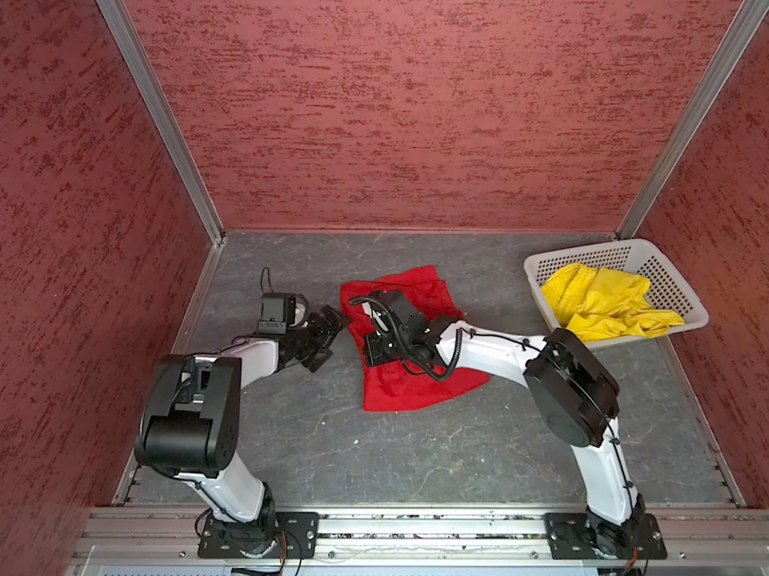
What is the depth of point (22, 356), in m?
0.631
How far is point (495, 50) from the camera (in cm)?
87.2
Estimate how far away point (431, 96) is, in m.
0.946
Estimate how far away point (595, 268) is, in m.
1.091
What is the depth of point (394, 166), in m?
1.097
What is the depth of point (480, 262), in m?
1.179
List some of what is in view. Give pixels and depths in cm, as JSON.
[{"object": "white plastic laundry basket", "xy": [667, 288], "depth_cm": 103.8}, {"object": "aluminium front rail", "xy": [732, 538], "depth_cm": 76.9}]
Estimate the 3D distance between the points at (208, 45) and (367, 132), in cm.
36.7
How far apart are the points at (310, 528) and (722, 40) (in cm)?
123.6
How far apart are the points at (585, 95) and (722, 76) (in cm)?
27.2
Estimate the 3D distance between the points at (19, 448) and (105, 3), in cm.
77.7
